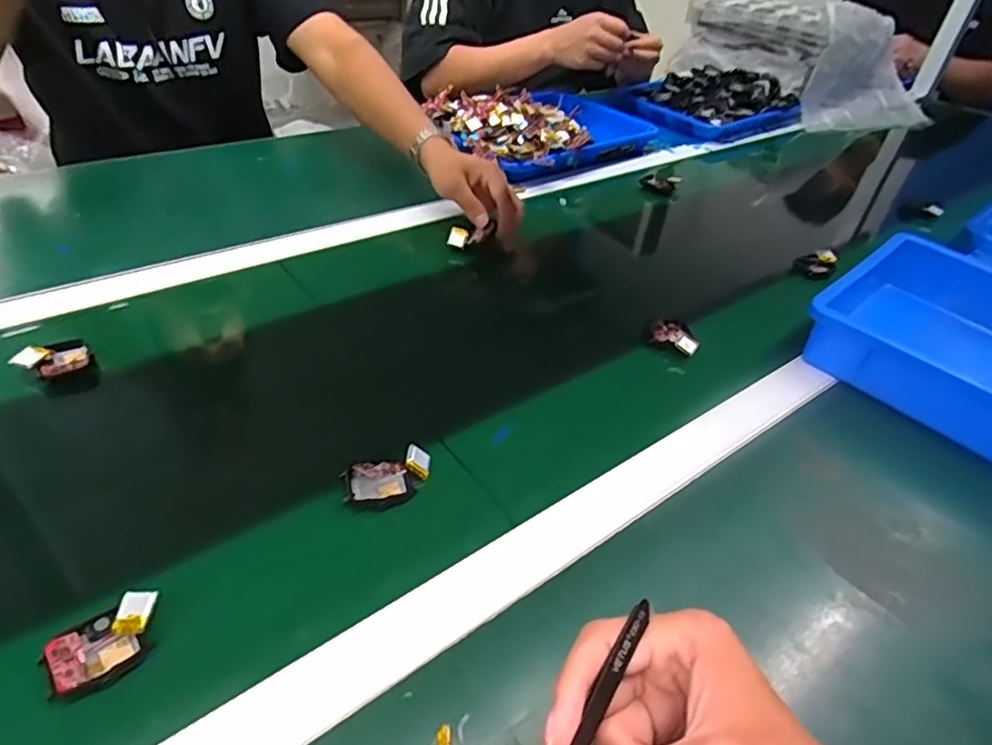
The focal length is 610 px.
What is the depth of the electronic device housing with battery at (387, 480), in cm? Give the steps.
Opposite edges: (346, 495), (430, 465)
Physical size ≈ 6.2 cm
Apparent size = √((430 - 346)² + (495 - 465)²) = 89 px
Depth = focal length × physical size / apparent size = 610 × 6.2 / 89 = 42.5 cm
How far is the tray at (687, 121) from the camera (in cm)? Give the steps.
Opposite edges: (608, 95), (792, 123)
Physical size ≈ 36.4 cm
Apparent size = √((792 - 608)² + (123 - 95)²) = 186 px
Depth = focal length × physical size / apparent size = 610 × 36.4 / 186 = 119.4 cm
